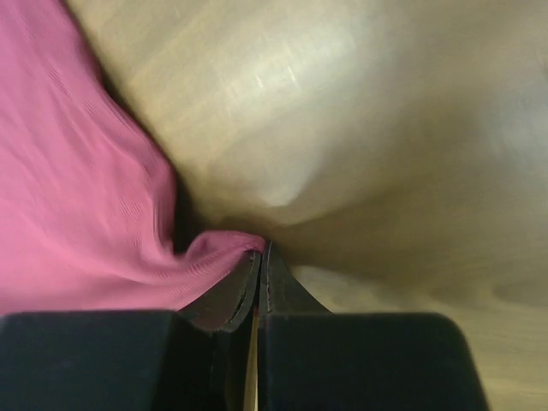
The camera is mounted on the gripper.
Would you say pixel (330, 152) is behind pixel (56, 210), depth-wise, from the camera's view? Yes or no?
no

Check whether pixel (355, 71) lies at a greater depth than pixel (443, 280). Yes or no?
no

checking depth order, pixel (24, 47) or pixel (267, 96) nearer the camera?
pixel (267, 96)

Is the camera more than 30cm away from pixel (307, 201)? Yes or no?
no

